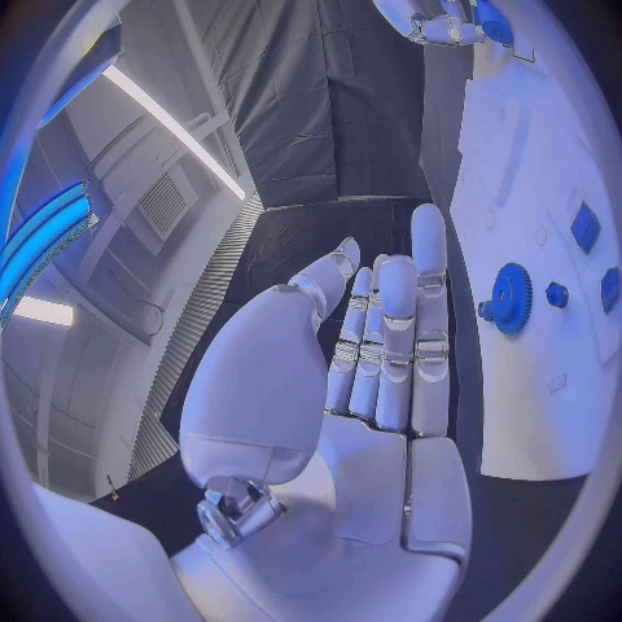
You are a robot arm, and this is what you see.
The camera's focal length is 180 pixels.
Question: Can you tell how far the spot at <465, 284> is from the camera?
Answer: 26.0 cm

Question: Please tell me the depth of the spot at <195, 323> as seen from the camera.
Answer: 121.6 cm

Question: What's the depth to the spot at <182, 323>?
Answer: 124.7 cm

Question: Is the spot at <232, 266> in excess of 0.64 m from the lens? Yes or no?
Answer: yes

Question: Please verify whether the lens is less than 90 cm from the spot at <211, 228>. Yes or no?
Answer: no

